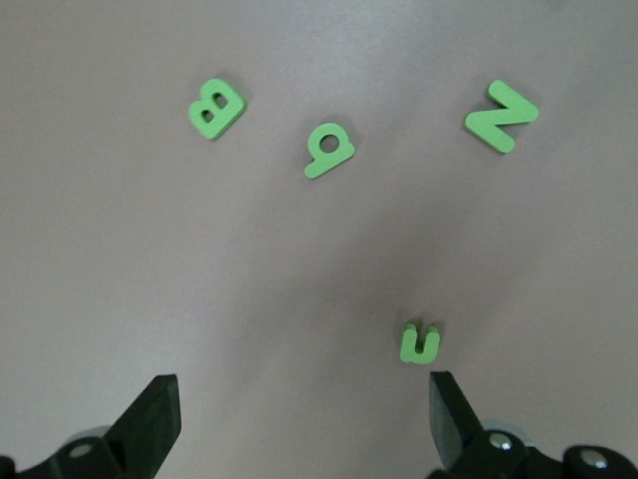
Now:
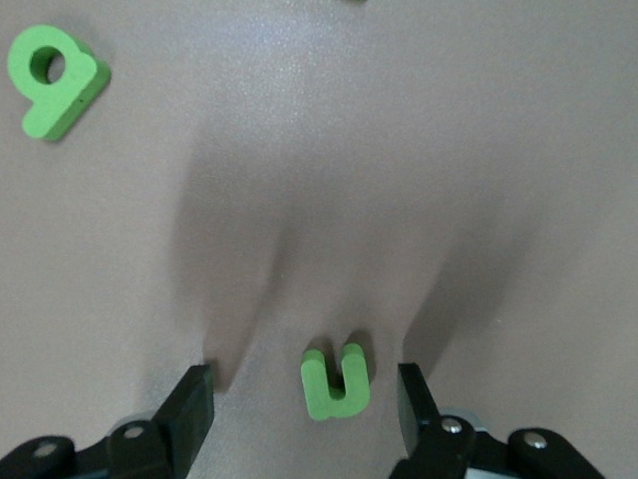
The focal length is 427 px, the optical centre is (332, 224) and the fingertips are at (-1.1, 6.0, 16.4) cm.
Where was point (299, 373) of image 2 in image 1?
[400, 334]
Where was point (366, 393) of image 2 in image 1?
[435, 353]
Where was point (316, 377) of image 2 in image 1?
[409, 338]
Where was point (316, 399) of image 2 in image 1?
[406, 350]
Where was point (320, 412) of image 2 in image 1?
[406, 358]
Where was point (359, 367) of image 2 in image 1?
[435, 340]
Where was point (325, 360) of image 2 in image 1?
[416, 331]
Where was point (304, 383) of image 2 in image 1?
[402, 340]
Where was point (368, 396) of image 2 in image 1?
[435, 355]
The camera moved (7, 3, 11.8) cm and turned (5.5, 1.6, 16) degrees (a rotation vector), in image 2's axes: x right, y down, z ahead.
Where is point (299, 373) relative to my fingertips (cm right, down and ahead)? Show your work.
In image 1: (400, 334)
Lens distortion: small
Without the rotation = (400, 334) rotated by (-5.5, -1.6, -16) degrees = (424, 356)
Shift in x = 424 − 299 = 125 px
Pixels from centre = 424 − 332 = 92 px
Depth = (focal length × move right − pixels from centre × move ahead) / shift = (427 × 7 − 92 × 11.8) / 125 = (2989 − 1085.6) / 125 = 1903.4 / 125 = 15.2 cm
Right of the camera = (x − centre x) × depth / focal length = (299 − 332) × 15.2 / 427 = -1.2 cm
Down from the camera = (y − centre y) × depth / focal length = (373 − 224) × 15.2 / 427 = 5.3 cm
From the fingertips = (right, down, depth) − fingertips = (-1.2, 5.3, 15.2) − (-1.1, 6.0, 16.4) = (-0.1, -0.7, -1.2) cm
Would the fingertips close on that exact spot? yes
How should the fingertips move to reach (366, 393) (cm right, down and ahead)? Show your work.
In image 1: (435, 353)
Lens distortion: small
Without the rotation = (435, 353) rotated by (-5.5, -1.6, -16) degrees = (464, 364)
Shift in x = 464 − 366 = 98 px
Pixels from centre = 464 − 332 = 132 px
Depth = (focal length × move right − pixels from centre × move ahead) / shift = (427 × 7 − 132 × 11.8) / 98 = (2989 − 1557.6) / 98 = 1431.4 / 98 = 14.6 cm
Right of the camera = (x − centre x) × depth / focal length = (366 − 332) × 14.6 / 427 = 1.2 cm
Down from the camera = (y − centre y) × depth / focal length = (393 − 224) × 14.6 / 427 = 5.8 cm
From the fingertips = (right, down, depth) − fingertips = (1.2, 5.8, 14.6) − (-1.1, 6.0, 16.4) = (2.3, -0.2, -1.8) cm
Would the fingertips close on that exact spot? maybe
